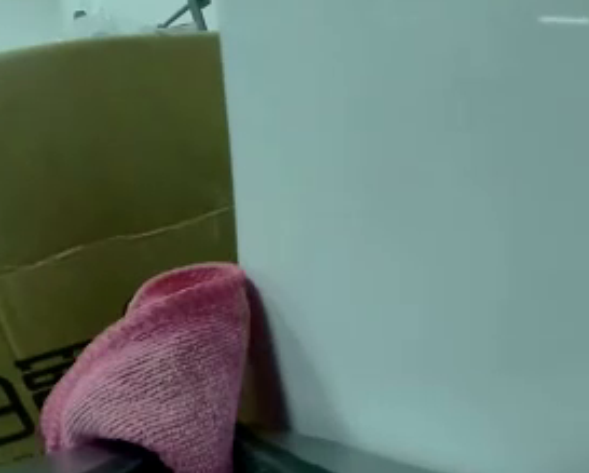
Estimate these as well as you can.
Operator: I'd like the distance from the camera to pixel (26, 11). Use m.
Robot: 2.239 m.
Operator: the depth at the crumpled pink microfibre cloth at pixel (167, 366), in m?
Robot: 0.079 m.
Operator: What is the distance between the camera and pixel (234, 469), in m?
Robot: 0.082 m.
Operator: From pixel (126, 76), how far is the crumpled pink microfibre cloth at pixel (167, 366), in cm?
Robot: 16.9 cm.
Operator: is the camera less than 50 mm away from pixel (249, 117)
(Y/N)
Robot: N.
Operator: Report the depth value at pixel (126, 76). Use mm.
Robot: 165 mm.
